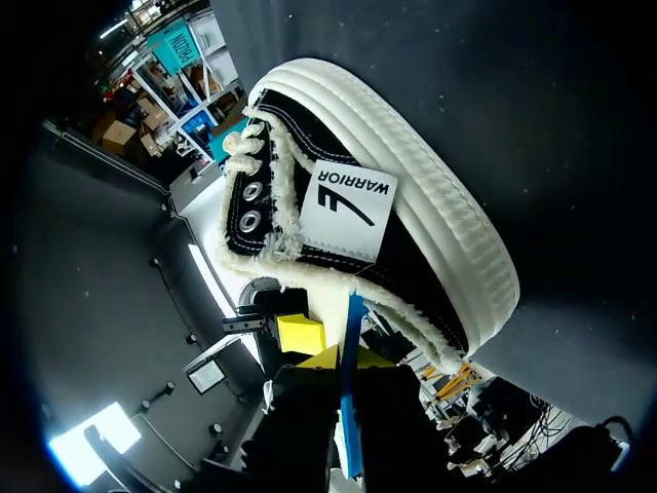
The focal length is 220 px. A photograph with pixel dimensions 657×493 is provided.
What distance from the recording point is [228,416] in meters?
2.094

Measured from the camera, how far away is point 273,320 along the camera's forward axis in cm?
19.6

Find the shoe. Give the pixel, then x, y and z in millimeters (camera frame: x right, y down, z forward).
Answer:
(412,236), at (28, -10, 85)

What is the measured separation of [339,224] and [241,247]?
45 millimetres

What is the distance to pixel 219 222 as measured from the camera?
97 millimetres

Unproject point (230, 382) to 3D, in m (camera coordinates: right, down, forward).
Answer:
(-1.722, 1.858, 2.620)

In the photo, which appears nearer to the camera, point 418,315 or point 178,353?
point 418,315

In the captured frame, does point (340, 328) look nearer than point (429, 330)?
No

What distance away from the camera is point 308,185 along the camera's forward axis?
8.7cm

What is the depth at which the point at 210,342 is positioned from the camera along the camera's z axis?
2.611 meters

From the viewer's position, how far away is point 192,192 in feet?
8.754

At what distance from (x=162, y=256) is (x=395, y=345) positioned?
3.614 metres

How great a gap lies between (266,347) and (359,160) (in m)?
0.199

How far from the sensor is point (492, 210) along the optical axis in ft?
0.237

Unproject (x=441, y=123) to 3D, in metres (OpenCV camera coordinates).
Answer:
(0.040, -0.055, 0.067)

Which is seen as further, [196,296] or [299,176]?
[196,296]

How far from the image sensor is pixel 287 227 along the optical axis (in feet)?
0.288

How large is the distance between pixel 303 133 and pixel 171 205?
3775 mm
